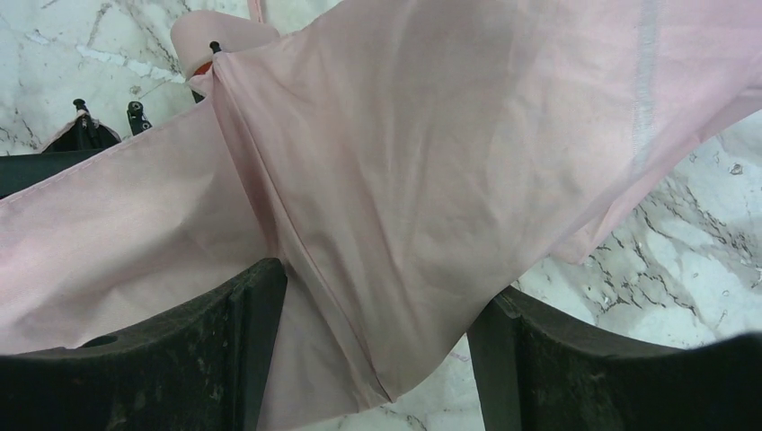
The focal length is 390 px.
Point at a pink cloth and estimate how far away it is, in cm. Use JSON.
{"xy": [413, 147], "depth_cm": 10.6}
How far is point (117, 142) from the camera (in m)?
0.196
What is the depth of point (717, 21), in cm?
9.0
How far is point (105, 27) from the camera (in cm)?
20.4
